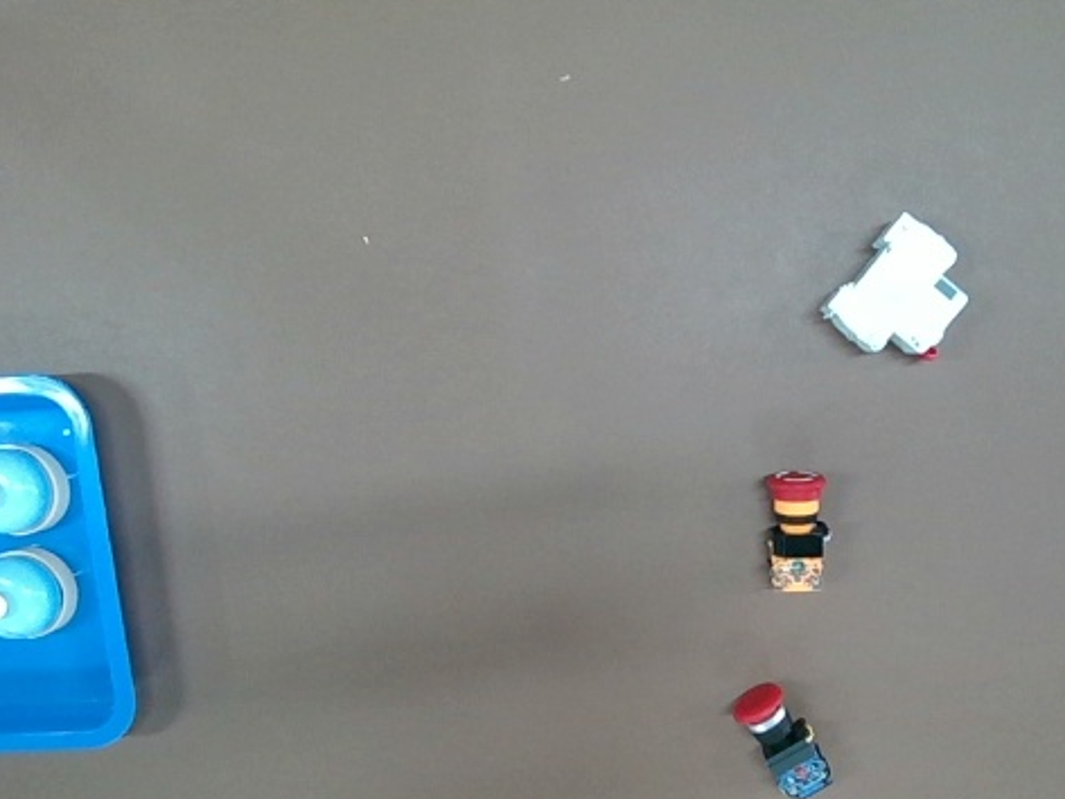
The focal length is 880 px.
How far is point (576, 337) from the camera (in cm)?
58.3
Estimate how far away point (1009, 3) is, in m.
0.54
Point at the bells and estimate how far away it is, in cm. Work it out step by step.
Pixel: (10, 493)
Edges: (12, 445), (12, 533)
Apparent span = 533 − 445 = 88 px
True span ≈ 6.0 cm
Depth = focal length × true span / apparent span = 880 × 6.0 / 88 = 60.0 cm
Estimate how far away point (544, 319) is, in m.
0.58
